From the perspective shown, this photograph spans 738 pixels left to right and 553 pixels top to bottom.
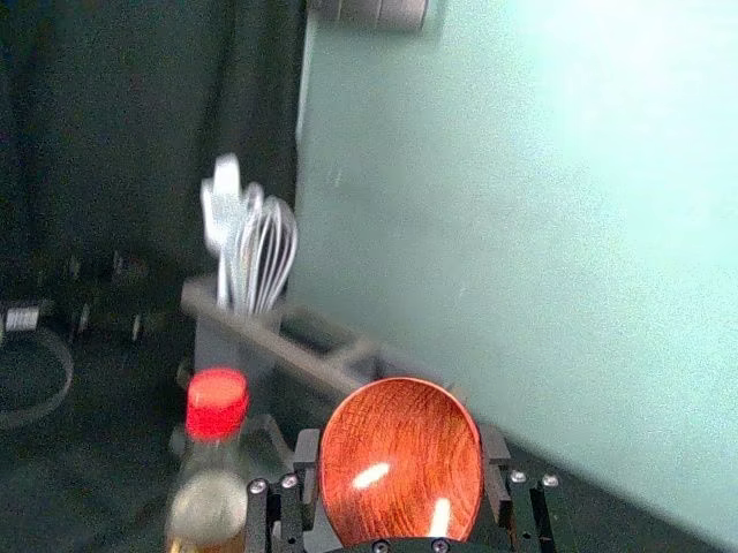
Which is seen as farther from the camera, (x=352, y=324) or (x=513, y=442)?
(x=352, y=324)

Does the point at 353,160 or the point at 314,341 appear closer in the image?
the point at 314,341

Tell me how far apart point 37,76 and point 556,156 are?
0.811 m

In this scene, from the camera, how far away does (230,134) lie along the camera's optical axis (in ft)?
2.990

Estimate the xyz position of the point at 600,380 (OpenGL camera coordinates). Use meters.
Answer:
(0.385, -0.171, -0.748)

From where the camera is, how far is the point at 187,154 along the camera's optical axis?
885 mm

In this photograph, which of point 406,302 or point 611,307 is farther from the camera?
point 406,302

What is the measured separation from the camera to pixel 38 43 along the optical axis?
0.672 metres

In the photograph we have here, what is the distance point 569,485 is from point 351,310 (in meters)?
0.610

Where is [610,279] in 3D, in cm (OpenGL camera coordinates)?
(38.0, -0.3, -70.8)

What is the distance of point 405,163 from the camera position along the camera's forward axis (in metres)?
0.862

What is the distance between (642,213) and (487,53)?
1.156 ft

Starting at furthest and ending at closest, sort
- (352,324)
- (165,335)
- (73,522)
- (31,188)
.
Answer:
(352,324)
(31,188)
(165,335)
(73,522)

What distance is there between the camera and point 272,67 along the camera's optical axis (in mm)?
894

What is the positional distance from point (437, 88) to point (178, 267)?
1.826ft

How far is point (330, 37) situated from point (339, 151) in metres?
0.220

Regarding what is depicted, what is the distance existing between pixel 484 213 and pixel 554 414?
1.238 feet

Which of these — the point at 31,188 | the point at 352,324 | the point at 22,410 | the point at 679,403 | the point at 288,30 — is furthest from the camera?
the point at 352,324

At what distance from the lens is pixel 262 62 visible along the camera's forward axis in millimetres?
884

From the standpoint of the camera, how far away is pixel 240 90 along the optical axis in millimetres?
889

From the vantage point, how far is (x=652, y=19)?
0.611 metres

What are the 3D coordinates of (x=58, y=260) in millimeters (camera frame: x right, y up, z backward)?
(-533, 29, -774)

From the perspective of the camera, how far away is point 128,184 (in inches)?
33.17
